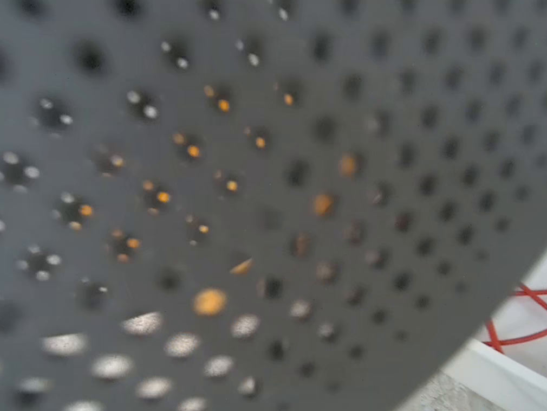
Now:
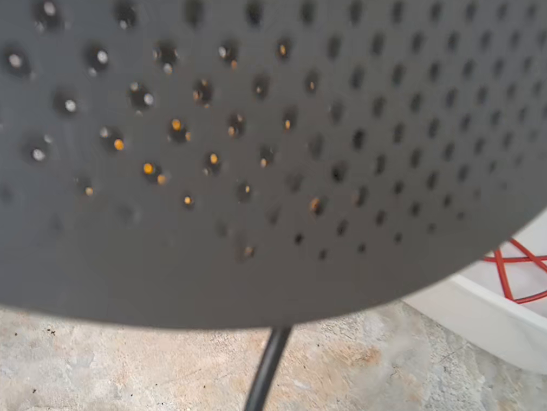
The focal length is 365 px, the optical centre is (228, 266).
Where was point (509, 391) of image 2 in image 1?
out of view
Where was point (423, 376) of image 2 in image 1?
out of view
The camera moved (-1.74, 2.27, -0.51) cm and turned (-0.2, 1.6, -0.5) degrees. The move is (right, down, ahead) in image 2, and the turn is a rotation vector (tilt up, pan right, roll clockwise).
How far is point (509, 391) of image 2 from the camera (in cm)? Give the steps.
Same point in image 1: out of view, so can't triangulate
Depth ≈ 22.2 cm
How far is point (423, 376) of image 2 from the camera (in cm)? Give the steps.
Same point in image 1: out of view, so can't triangulate
Depth ≈ 23.4 cm
